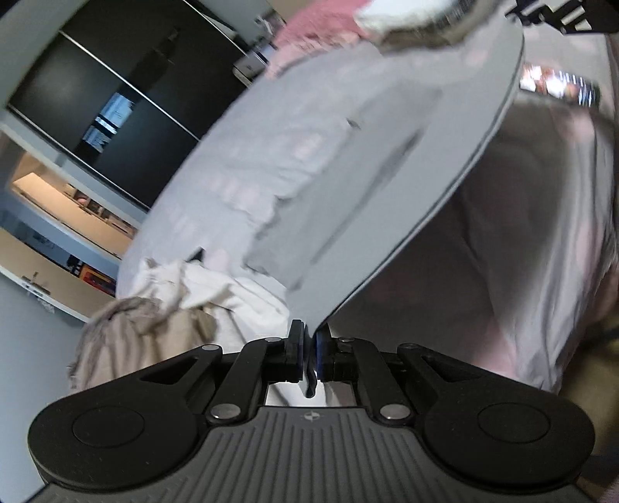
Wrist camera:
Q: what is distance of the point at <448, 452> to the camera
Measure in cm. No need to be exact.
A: 4 centimeters
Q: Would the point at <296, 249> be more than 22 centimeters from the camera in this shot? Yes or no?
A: yes
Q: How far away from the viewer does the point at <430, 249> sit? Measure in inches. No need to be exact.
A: 12 inches
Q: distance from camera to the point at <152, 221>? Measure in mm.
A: 1353 millimeters
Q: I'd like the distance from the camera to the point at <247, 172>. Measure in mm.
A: 765 millimeters
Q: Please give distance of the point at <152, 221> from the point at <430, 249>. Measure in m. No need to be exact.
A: 1.44 meters
